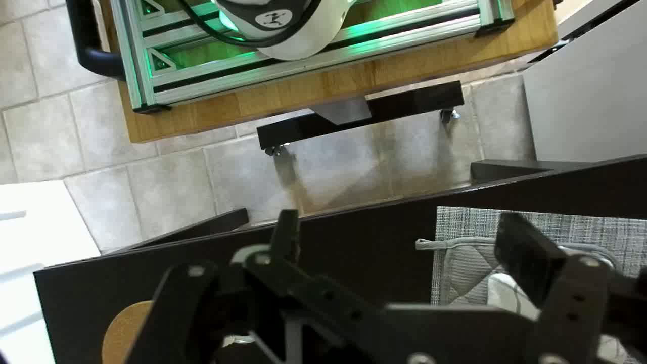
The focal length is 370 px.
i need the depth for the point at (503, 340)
Close to 8.5 centimeters.
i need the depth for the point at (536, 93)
Close to 102.9 centimeters.
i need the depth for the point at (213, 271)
Close to 10.8 centimeters.
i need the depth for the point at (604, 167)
Close to 44.1 centimeters.
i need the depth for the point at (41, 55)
Close to 141.4 centimeters.
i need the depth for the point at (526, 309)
Close to 42.7 centimeters.
